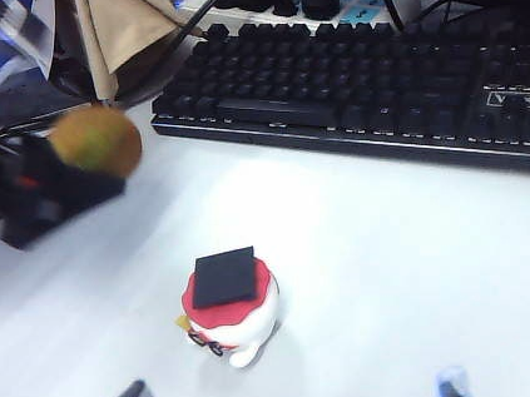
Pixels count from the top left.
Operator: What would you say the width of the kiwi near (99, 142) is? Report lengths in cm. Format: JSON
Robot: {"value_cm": 5.5}
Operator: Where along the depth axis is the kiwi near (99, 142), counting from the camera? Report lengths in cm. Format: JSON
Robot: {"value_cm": 35.6}
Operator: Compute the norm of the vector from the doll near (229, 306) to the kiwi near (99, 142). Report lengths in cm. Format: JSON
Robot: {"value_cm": 13.4}
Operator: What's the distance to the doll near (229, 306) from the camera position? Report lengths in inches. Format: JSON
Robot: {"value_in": 12.5}
